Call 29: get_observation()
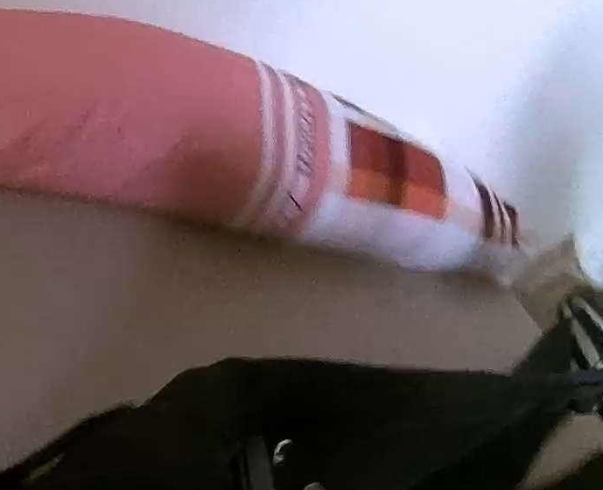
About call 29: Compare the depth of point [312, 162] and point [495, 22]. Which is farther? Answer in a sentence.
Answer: Seen from the camera, of point [312, 162] and point [495, 22] the further one is point [495, 22].
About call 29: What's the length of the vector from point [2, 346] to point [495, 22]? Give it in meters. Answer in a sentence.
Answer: The vector from point [2, 346] to point [495, 22] has a length of 0.662m.
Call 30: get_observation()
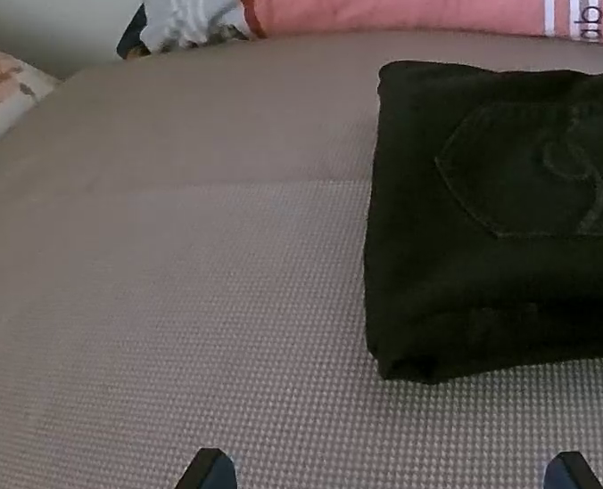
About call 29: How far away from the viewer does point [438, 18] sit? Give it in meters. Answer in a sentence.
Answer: The camera is separated from point [438, 18] by 0.585m.
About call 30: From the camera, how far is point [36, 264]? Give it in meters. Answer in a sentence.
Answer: In camera coordinates, point [36, 264] has a depth of 0.334m.
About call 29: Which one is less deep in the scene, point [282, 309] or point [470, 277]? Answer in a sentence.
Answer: Of point [282, 309] and point [470, 277], the camera is closer to point [282, 309].
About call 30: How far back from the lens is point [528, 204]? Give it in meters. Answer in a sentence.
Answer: Looking through the camera, point [528, 204] is about 0.249m away.
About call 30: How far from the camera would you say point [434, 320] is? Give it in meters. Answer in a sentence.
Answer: From the lens, point [434, 320] is about 0.203m away.
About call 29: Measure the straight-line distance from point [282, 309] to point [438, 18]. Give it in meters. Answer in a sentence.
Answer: The distance of point [282, 309] from point [438, 18] is about 0.389m.
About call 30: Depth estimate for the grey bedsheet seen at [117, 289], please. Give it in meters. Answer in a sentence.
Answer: By my estimate, the grey bedsheet seen at [117, 289] is 0.295m from the camera.
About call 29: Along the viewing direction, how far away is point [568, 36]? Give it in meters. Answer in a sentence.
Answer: Point [568, 36] appears at a camera distance of 0.715m.
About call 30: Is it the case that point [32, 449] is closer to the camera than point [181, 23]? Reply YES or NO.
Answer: YES
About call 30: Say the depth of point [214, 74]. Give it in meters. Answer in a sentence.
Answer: The depth of point [214, 74] is 0.508m.
